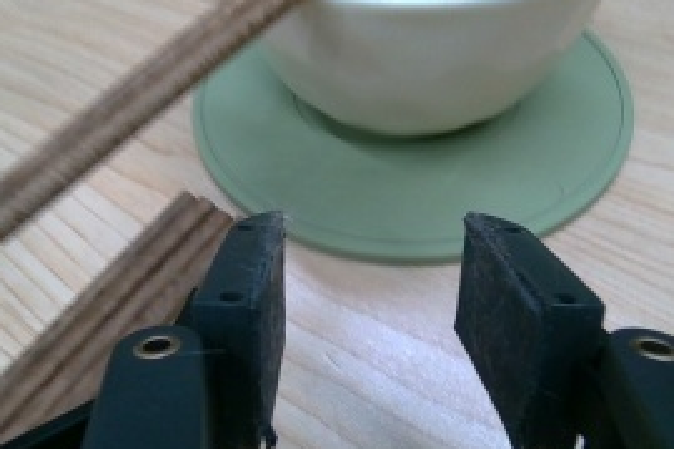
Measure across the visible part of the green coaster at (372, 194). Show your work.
Actual size ≈ 14.4 cm
Edge pixels: (205, 158), (628, 142)
Size in the image = √((628 - 205)² + (158 - 142)²) = 423 px
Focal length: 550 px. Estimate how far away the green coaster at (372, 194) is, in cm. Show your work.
Distance from the camera = focal length · actual size / size in the image = 550 · 14.4 / 423 = 18.7 cm
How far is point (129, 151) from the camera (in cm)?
20.0
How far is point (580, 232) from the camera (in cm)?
16.6
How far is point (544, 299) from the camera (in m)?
0.071
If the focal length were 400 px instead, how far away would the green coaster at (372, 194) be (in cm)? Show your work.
Distance from the camera = focal length · actual size / size in the image = 400 · 14.4 / 423 = 13.6 cm
